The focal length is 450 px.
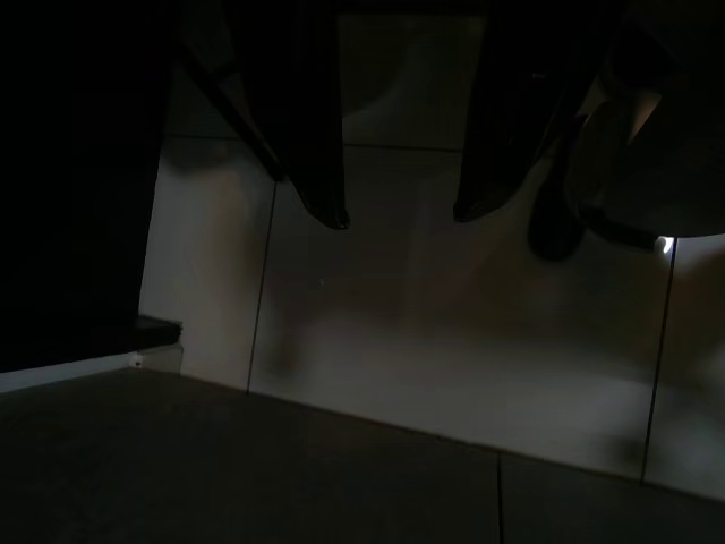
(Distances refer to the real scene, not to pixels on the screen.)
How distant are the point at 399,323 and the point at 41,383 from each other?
0.469m

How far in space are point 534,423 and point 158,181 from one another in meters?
0.716

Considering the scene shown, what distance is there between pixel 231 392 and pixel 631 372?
1.720 ft

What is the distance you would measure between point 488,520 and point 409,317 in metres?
0.309

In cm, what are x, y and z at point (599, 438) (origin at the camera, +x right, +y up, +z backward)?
(30.5, -20.3, -57.1)

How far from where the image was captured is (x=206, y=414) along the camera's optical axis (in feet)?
1.785

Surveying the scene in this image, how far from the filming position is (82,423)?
1.501 feet

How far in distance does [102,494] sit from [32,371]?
31.6 centimetres

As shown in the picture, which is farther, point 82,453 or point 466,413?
point 466,413

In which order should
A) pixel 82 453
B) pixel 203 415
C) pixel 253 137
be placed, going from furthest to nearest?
pixel 253 137
pixel 203 415
pixel 82 453

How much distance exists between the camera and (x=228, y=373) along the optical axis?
72.9cm

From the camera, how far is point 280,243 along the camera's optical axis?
2.342ft

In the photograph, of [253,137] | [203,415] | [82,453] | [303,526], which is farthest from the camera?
[253,137]

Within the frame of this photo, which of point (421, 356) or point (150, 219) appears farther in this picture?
point (150, 219)

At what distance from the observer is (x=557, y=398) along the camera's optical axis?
0.586 meters

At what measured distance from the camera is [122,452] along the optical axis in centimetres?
40.5

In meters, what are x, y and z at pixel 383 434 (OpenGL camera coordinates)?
(0.027, -0.190, -0.551)

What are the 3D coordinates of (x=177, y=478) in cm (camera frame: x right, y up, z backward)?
(-15.3, -16.5, -37.0)

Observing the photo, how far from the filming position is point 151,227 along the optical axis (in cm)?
78.5

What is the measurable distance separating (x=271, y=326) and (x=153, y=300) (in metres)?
0.232

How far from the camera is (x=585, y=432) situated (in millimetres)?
576

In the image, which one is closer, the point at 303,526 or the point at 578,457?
the point at 303,526

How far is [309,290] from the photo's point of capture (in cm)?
69.4
